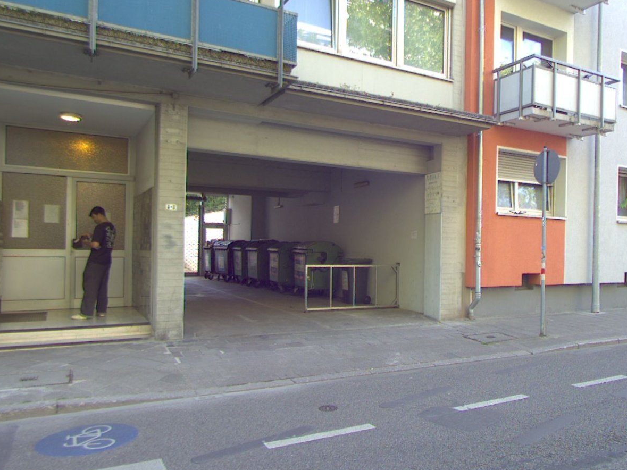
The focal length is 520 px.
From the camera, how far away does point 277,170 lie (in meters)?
14.2

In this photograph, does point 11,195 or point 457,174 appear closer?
point 11,195

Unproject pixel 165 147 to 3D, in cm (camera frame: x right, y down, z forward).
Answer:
(-215, -124, 797)

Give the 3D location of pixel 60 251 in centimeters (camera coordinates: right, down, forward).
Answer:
(-441, 28, 967)

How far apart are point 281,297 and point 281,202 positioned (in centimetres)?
593

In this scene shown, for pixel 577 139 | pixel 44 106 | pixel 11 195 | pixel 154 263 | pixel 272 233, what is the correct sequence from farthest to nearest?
pixel 272 233 > pixel 577 139 > pixel 11 195 > pixel 44 106 > pixel 154 263

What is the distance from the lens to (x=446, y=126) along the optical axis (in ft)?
32.4

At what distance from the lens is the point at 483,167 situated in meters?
10.4

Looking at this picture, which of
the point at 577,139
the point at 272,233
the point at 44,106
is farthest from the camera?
the point at 272,233

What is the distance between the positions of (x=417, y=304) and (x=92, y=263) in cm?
621

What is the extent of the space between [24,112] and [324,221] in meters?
7.99

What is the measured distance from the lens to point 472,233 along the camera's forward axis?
10211 mm

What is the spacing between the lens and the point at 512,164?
11.2m

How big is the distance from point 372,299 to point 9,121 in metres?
7.98

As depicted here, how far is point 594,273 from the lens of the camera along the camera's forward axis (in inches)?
456

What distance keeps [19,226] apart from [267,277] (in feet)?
24.3

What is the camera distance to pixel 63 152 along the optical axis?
969 centimetres

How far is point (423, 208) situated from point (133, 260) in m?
5.69

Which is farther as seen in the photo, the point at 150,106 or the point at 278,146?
the point at 278,146

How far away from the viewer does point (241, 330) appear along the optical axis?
27.7 feet

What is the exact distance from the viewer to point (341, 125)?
30.4 ft

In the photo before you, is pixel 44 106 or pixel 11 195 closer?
pixel 44 106

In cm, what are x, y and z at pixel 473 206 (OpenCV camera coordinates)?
(320, -56, 1019)
